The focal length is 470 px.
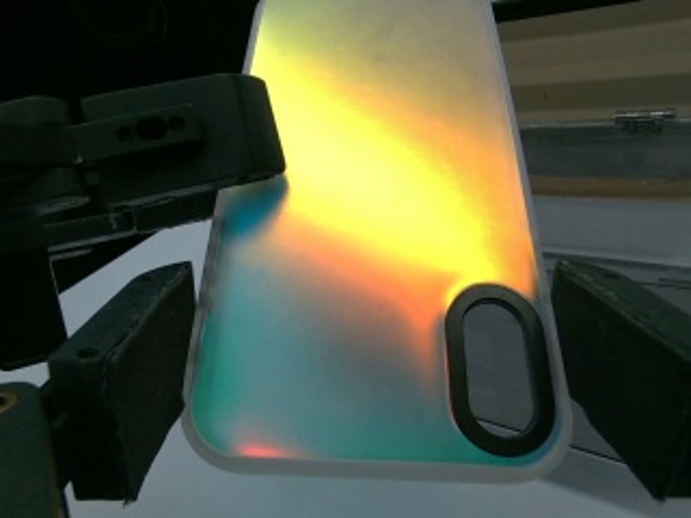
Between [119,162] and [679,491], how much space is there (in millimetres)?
111

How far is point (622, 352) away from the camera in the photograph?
0.079 meters

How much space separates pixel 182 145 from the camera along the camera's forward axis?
8.3cm

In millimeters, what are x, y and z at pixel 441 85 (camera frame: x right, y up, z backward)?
(29, 53, -144)

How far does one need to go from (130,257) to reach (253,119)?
446 mm

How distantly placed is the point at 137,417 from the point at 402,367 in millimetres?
49

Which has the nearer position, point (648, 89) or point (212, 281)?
point (212, 281)

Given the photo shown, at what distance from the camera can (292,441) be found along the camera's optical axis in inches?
3.48

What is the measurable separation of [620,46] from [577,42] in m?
0.099

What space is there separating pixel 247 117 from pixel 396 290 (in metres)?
0.046

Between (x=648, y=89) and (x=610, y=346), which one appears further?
(x=648, y=89)

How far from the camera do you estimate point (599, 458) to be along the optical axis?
209 mm

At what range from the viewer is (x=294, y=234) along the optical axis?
0.359 feet

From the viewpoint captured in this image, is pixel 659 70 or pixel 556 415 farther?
pixel 659 70

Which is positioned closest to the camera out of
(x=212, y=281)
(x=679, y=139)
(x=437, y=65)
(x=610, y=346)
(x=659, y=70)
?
(x=610, y=346)

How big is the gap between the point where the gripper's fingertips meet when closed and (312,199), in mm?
27

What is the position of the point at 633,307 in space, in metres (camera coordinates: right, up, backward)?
(0.048, -0.008, -0.078)

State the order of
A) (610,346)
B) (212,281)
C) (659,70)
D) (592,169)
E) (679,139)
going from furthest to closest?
(659,70), (592,169), (679,139), (212,281), (610,346)

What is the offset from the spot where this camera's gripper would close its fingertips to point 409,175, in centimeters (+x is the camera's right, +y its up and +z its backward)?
(1.1, 3.0, -0.8)

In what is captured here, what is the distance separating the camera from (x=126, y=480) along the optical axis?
0.217 ft

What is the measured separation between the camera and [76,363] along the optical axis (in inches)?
2.41

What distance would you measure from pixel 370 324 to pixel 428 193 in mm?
39

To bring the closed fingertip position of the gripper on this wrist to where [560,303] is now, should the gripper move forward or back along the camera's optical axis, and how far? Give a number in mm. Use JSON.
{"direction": "back", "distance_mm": 18}

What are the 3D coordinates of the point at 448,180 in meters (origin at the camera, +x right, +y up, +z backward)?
(0.026, 0.020, -0.120)

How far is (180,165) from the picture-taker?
0.084 metres

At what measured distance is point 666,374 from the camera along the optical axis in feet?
0.228

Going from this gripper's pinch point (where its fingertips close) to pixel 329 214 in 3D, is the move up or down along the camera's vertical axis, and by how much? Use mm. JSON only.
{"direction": "up", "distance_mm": 19}
